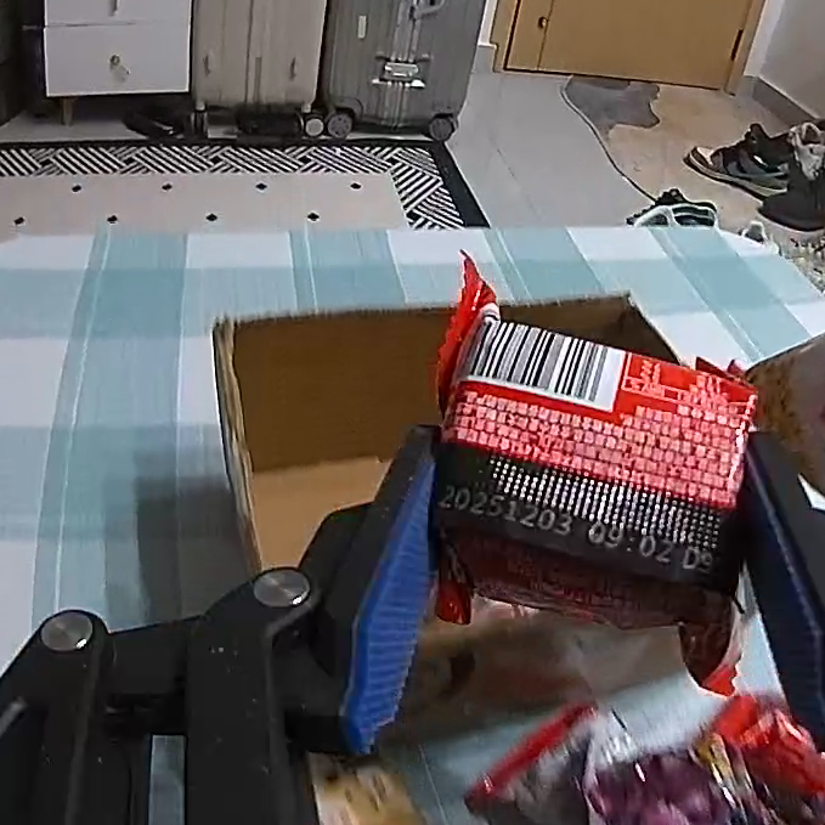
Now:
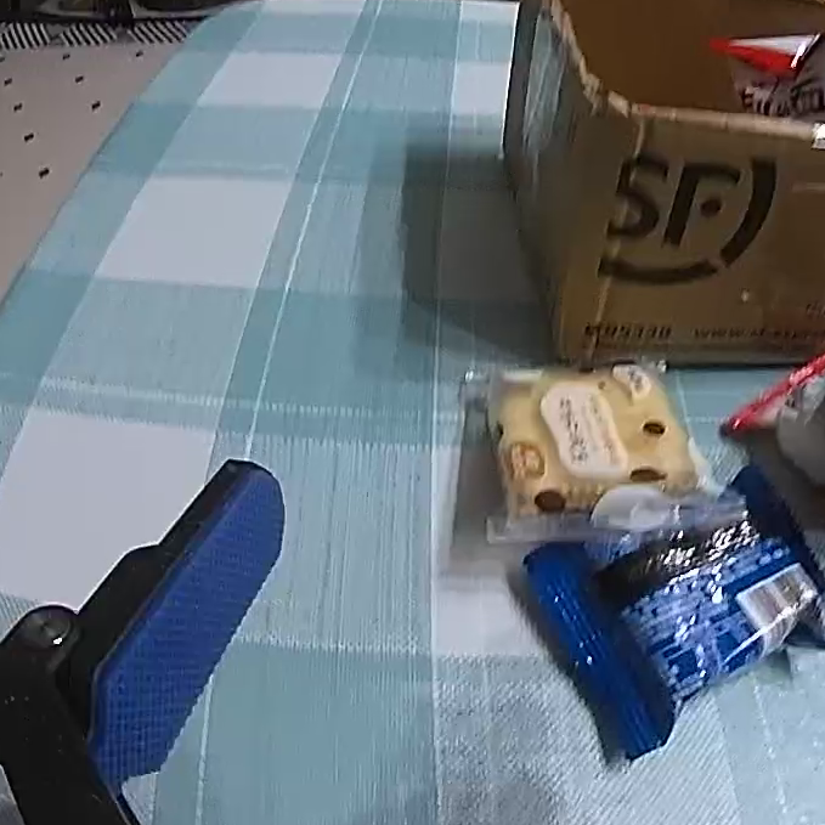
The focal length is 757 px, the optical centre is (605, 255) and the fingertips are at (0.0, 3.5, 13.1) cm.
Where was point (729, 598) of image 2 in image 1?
out of view
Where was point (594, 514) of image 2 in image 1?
out of view
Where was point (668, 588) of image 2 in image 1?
out of view
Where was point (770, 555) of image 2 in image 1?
out of view
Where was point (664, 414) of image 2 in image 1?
[408, 823]
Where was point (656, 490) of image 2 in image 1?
out of view
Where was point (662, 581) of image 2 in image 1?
out of view
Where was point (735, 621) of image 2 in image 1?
out of view
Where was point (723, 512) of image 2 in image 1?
out of view
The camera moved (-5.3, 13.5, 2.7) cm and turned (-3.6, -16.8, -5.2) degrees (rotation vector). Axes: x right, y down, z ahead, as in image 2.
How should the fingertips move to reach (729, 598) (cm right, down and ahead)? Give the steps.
Same point in image 1: out of view, so can't triangulate
Depth ≈ 19.7 cm
Right of the camera ≈ 3.5 cm
Down from the camera ≈ 9.8 cm
Offset = (right, down, depth) - fingertips = (3.5, 9.8, 19.7) - (0.0, 3.5, 13.1) = (3.5, 6.3, 6.6) cm
Would the fingertips close on that exact spot? no
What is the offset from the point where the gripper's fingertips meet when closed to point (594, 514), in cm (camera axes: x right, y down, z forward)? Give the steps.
Same point in image 1: out of view, so can't triangulate
Depth ≈ 21.2 cm
Right of the camera ≈ -0.3 cm
Down from the camera ≈ 7.6 cm
Offset = (right, down, depth) - fingertips = (-0.3, 7.6, 21.2) - (0.0, 3.5, 13.1) = (-0.3, 4.1, 8.1) cm
Would the fingertips close on that exact spot? no
